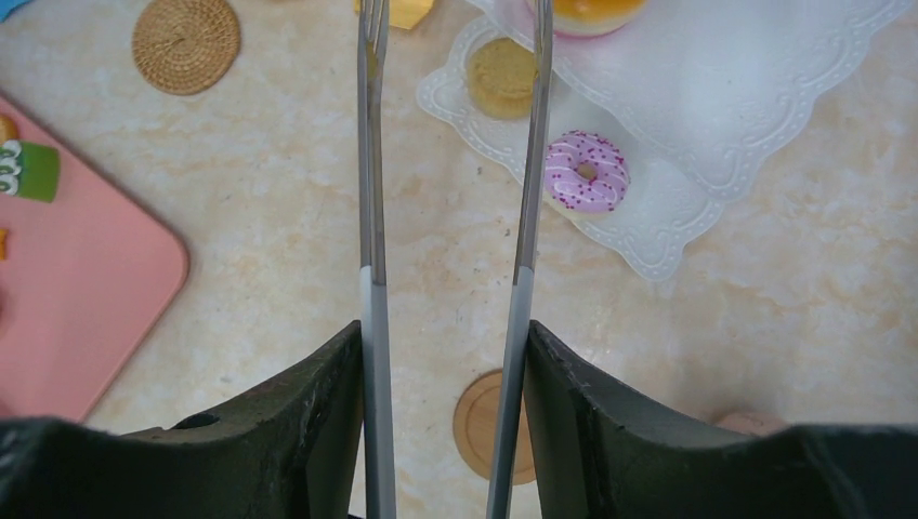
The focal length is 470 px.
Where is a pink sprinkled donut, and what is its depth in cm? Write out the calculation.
Location: (588, 178)
Endpoints: (587, 133), (587, 217)
Size in the image = 217 - 133 = 84 px
Real size: about 6.4 cm
Depth = focal length * real size / size in the image = 470 * 6.4 / 84 = 35.8 cm
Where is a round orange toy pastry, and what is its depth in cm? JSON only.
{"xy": [594, 22], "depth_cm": 23.1}
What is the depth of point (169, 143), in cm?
41.6
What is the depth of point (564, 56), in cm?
24.0
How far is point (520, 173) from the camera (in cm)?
37.0
